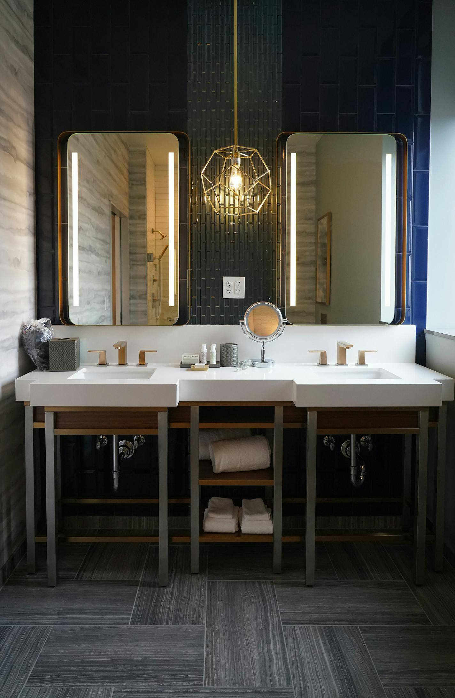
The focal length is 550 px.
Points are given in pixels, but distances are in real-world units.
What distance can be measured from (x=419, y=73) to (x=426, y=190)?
1.89 ft

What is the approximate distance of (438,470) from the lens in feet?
7.69

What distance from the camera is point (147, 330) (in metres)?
2.80

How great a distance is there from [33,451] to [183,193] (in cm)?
143

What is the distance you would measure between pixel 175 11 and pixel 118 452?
2190mm

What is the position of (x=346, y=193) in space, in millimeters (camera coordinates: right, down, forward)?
(602, -788, 2760)

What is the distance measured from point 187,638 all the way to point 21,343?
149 centimetres

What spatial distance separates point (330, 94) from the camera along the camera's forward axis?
8.95 ft

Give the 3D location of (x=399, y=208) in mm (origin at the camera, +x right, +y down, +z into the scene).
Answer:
(876, -713, 2775)

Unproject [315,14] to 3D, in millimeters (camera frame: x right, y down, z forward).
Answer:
(437, -1662, 2705)

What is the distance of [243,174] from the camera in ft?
8.95

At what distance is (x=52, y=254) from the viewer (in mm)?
2777

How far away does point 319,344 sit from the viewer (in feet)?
9.25

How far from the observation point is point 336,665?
1.84 metres

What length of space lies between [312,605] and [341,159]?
2.07m

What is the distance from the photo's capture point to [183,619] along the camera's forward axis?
2.10m

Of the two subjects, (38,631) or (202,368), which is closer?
(38,631)

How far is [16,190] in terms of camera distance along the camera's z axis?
2.49 meters

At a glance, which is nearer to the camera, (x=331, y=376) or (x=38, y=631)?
(x=38, y=631)

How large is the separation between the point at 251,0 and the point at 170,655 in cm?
291
